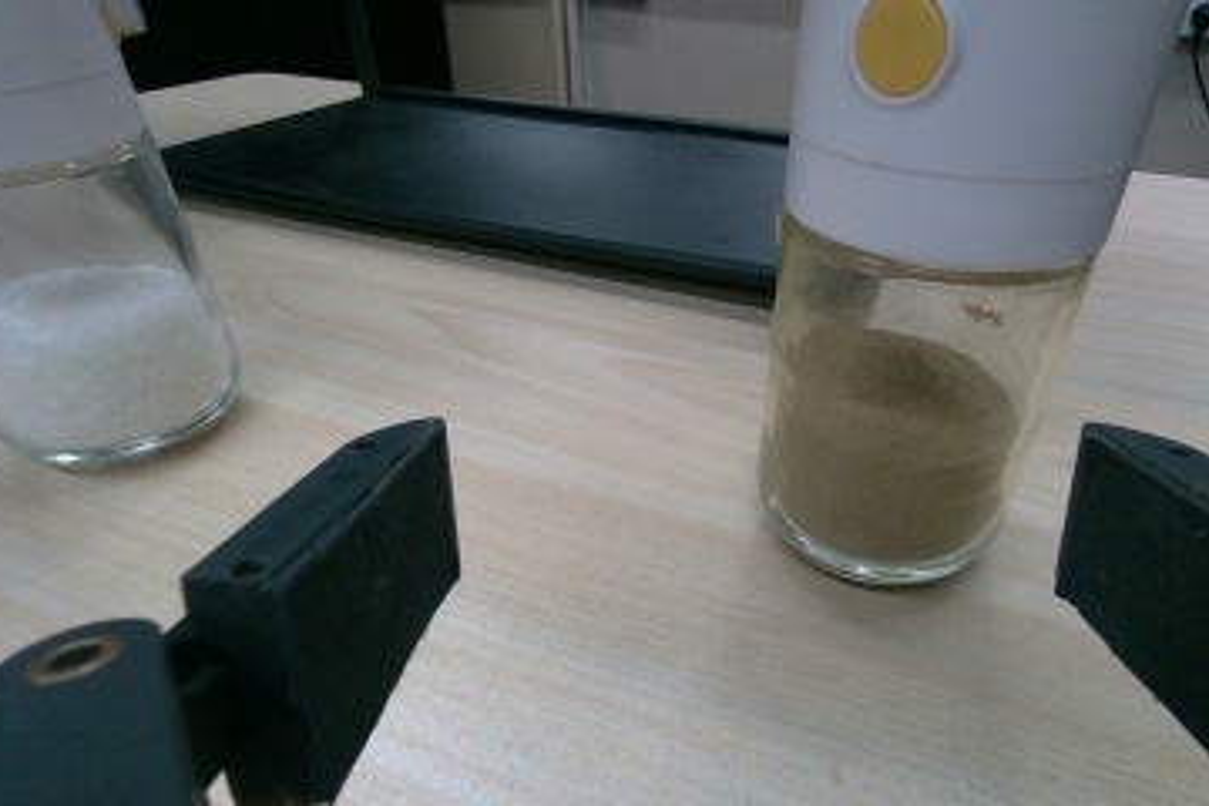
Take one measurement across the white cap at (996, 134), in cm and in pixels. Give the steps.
Physical span ≈ 5.4 cm
Opposite edges: (794, 134), (1140, 134)
Span in the image = 1140 − 794 = 346 px
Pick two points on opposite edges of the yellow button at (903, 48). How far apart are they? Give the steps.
Physical span ≈ 1.3 cm
Opposite edges: (858, 48), (945, 48)
Span in the image = 945 − 858 = 87 px
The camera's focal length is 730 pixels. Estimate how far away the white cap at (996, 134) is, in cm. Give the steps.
Depth = focal length × physical span / span in the image = 730 × 5.4 / 346 = 11.4 cm
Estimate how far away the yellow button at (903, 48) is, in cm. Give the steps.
Depth = focal length × physical span / span in the image = 730 × 1.3 / 87 = 10.9 cm
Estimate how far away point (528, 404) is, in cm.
22.9
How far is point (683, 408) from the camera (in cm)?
23.0
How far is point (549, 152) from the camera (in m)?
0.422
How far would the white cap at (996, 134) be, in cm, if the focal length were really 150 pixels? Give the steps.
Depth = focal length × physical span / span in the image = 150 × 5.4 / 346 = 2.3 cm
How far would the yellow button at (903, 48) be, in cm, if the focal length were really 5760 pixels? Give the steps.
Depth = focal length × physical span / span in the image = 5760 × 1.3 / 87 = 86.1 cm
